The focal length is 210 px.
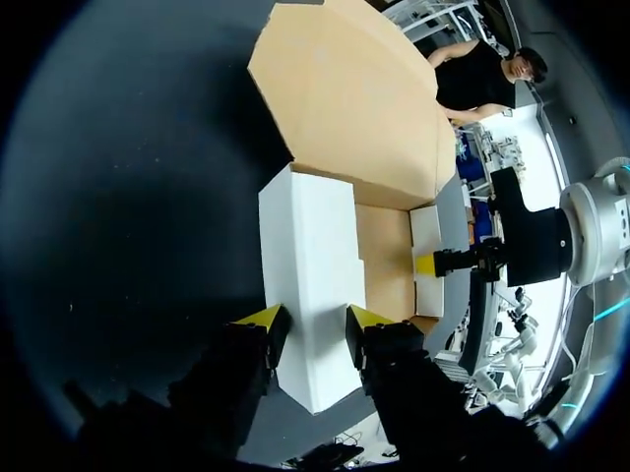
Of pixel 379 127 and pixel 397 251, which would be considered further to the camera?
pixel 397 251

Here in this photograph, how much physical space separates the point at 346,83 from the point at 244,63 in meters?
0.09

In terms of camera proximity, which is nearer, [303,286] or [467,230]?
[303,286]

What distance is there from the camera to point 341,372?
0.10m

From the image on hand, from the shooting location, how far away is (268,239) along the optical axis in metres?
0.12

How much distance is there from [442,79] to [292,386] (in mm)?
1356

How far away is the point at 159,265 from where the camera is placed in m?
0.09

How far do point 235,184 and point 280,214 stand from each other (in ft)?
0.12

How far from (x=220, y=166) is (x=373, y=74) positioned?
0.456 feet

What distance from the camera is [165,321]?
0.08 metres

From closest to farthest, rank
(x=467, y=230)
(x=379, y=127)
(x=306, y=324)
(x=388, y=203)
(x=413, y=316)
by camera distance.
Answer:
(x=306, y=324)
(x=379, y=127)
(x=388, y=203)
(x=413, y=316)
(x=467, y=230)

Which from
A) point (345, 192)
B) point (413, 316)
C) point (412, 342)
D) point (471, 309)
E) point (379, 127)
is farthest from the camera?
point (471, 309)

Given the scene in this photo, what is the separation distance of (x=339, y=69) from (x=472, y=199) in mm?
4351

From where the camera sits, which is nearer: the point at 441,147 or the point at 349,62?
the point at 349,62

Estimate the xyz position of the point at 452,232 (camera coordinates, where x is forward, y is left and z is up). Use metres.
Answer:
(0.367, -0.282, -0.004)

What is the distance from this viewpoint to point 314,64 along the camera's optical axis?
97mm

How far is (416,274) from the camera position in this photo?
0.23 metres

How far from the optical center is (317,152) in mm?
112

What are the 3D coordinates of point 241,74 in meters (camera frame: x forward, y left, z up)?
(0.126, 0.061, 0.128)

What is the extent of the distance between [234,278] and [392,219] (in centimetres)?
16.8

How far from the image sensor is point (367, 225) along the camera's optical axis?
0.19 metres

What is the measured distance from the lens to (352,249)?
11.5 cm

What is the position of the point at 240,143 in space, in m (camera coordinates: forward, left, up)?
(0.123, 0.051, 0.058)
